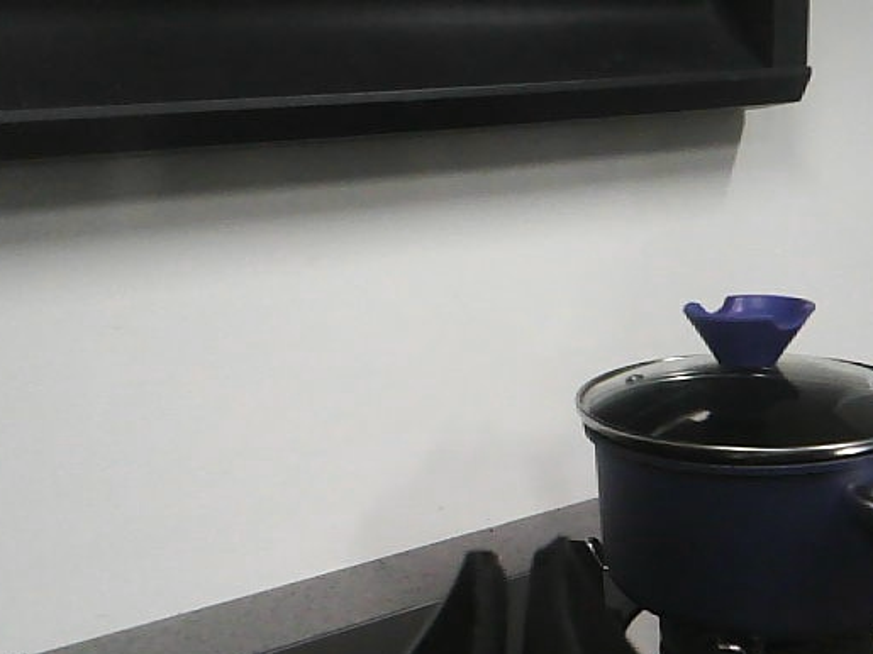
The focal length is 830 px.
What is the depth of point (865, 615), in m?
0.352
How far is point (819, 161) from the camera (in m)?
0.708
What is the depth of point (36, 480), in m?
0.525
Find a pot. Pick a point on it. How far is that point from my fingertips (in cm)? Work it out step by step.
Where the fingertips would meet: at (515, 610), depth ≈ 11.6 cm
Pot: at (775, 509), depth ≈ 34.1 cm
Ahead = object depth - fingertip depth = 34.1 - 11.6 = 22.5 cm
Right of the fingertips ≈ 10.5 cm
Down from the fingertips ≈ 2.2 cm
Total distance = sqrt(ahead^2 + right^2 + down^2) = sqrt(22.5^2 + 10.5^2 + 2.2^2) = 24.9 cm
